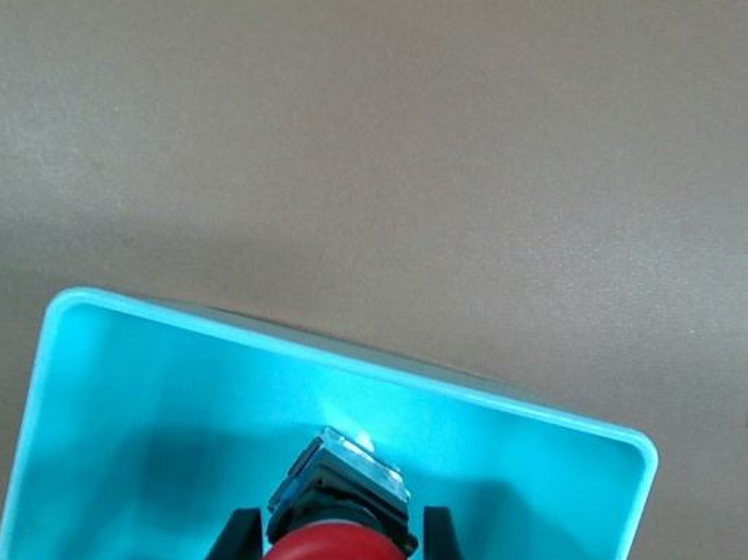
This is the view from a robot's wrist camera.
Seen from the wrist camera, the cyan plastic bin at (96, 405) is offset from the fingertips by 6.4 centimetres to the left.
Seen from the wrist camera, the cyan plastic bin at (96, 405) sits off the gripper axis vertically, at 4.2 centimetres up.
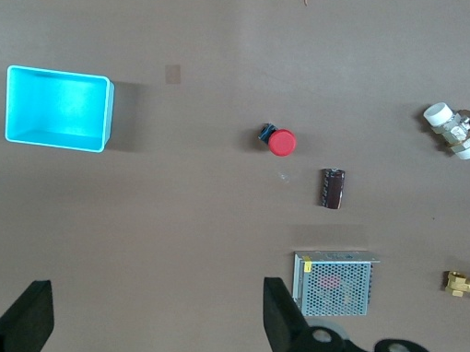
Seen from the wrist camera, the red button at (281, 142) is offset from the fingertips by 14.9 centimetres to the right.
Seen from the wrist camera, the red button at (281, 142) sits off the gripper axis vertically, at 4.6 centimetres up.
